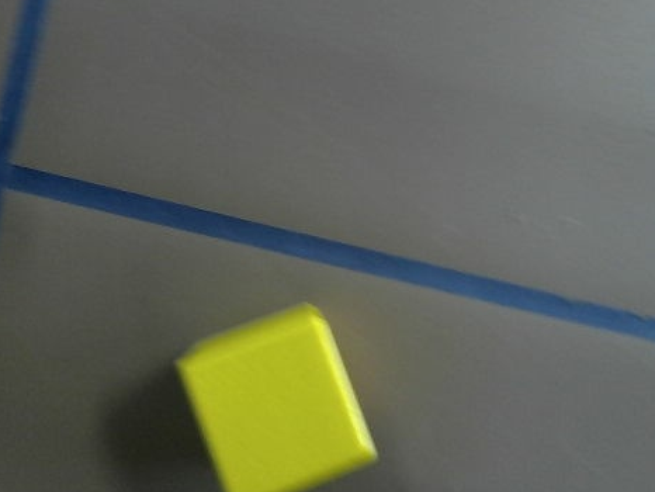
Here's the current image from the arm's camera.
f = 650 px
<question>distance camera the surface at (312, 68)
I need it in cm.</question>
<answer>26.4 centimeters</answer>
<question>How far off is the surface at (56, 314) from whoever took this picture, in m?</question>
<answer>0.258 meters</answer>
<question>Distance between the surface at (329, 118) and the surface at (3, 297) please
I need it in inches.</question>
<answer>5.7 inches</answer>
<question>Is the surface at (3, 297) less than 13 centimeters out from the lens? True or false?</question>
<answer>false</answer>
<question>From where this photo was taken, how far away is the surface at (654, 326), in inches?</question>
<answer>10.6 inches</answer>
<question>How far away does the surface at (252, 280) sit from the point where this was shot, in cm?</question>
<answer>26.2 centimeters</answer>
